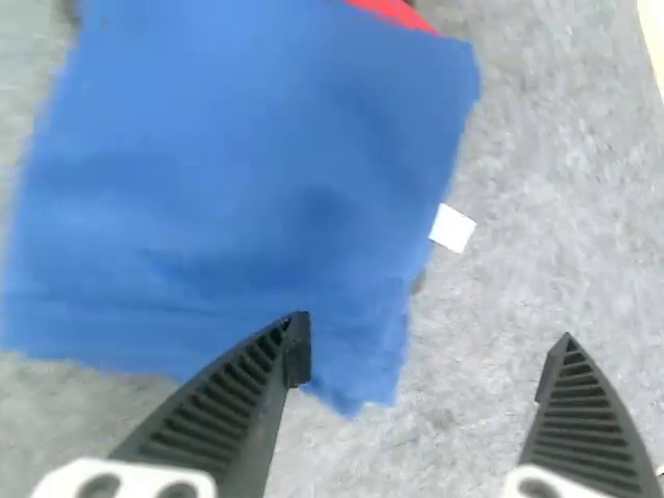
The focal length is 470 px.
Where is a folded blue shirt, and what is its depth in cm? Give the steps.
Location: (238, 176)
Opposite edges: (31, 144), (433, 219)
Size in pixels = sqrt((433 - 31)^2 + (219 - 144)^2) = 409 px
Real size: about 15.0 cm
Distance from the camera = focal length * real size / size in pixels = 470 * 15.0 / 409 = 17.2 cm
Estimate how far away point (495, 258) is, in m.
0.265
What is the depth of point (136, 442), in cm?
8.1
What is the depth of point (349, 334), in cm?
18.4
